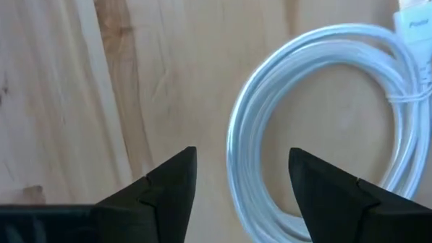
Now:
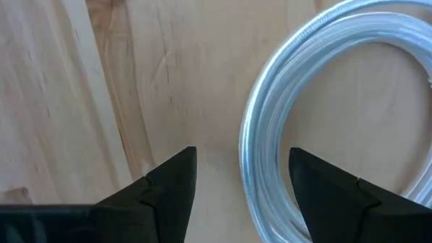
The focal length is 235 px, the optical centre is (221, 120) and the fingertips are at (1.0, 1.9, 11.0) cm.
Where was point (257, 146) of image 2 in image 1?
[240, 149]
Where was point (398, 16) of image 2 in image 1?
[353, 43]
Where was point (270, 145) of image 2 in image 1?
[252, 150]
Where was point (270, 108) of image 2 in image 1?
[252, 116]
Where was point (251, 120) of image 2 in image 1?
[234, 127]
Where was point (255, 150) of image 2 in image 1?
[238, 153]
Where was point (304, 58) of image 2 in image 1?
[278, 76]
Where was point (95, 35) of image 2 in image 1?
[106, 57]
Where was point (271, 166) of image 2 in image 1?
[253, 168]
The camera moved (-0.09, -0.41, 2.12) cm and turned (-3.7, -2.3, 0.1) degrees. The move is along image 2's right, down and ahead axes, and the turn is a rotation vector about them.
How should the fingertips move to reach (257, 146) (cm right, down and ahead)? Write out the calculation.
Match in image 1: (240, 149)
Lens distortion: small
With the camera's turn undone = (240, 149) rotated by (3.7, 2.3, -0.1) degrees = (249, 134)
Parallax in y = 134 - 146 = -12 px
Pixels from centre = 134 - 120 = 14 px
Depth = (focal length × move down - pixels from centre × move ahead) / parallax = (235 × (-0.41) - 14 × 2.12) / (-12) = (-96.35 - 29.68) / (-12) = -126.03 / (-12) = 10.5 cm
Right of the camera = (x - centre x) × depth / focal length = (257 - 221) × 10.5 / 235 = 1.6 cm
Down from the camera = (y - centre y) × depth / focal length = (146 - 120) × 10.5 / 235 = 1.2 cm
From the fingertips = (right, down, depth) - fingertips = (1.6, 1.2, 10.5) - (1.0, 1.9, 11.0) = (0.6, -0.7, -0.5) cm
Between the fingers? yes
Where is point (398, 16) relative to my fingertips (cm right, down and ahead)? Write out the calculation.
Match in image 1: (353, 43)
Lens distortion: small
With the camera's turn undone = (353, 43) rotated by (3.7, 2.3, -0.1) degrees = (369, 23)
Parallax in x = 369 - 398 = -29 px
Pixels from centre = 369 - 221 = 148 px
Depth = (focal length × move right - pixels from centre × move ahead) / parallax = (235 × (-0.09) - 148 × 2.12) / (-29) = (-21.15 - 313.76) / (-29) = -334.91 / (-29) = 11.5 cm
Right of the camera = (x - centre x) × depth / focal length = (398 - 221) × 11.5 / 235 = 8.7 cm
Down from the camera = (y - centre y) × depth / focal length = (16 - 120) × 11.5 / 235 = -5.1 cm
From the fingertips = (right, down, depth) - fingertips = (8.7, -5.1, 11.5) - (1.0, 1.9, 11.0) = (7.7, -7.0, 0.5) cm
Between the fingers? no
